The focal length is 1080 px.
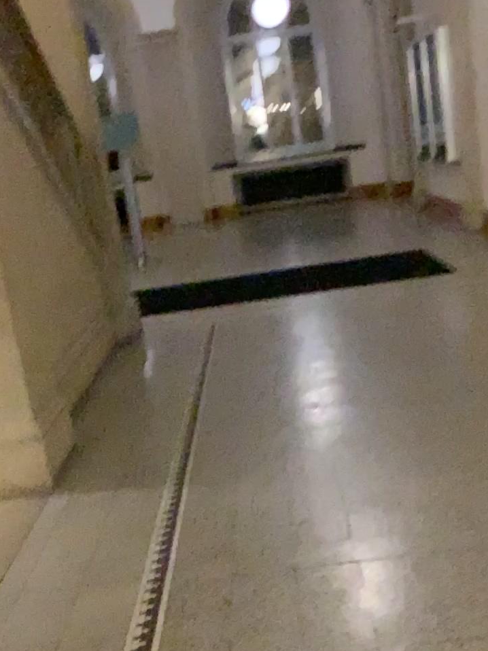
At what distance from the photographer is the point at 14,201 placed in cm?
497

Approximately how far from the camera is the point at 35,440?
4.59m

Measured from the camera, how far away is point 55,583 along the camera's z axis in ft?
11.5

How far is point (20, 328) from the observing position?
15.0 feet

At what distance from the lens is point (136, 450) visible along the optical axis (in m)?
4.86

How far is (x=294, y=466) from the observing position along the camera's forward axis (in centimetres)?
432

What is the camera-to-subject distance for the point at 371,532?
3540 mm

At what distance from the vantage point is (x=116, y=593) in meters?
3.36

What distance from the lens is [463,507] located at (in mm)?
3639
